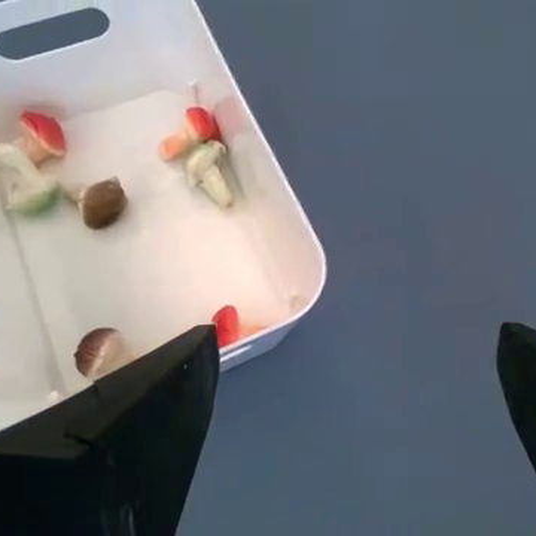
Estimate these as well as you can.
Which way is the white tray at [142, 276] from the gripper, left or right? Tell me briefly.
Left, no doubt.
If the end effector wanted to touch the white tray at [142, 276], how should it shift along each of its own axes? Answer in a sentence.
Go 4.1 inches to the left, 1.6 inches down and 5.9 inches forward.
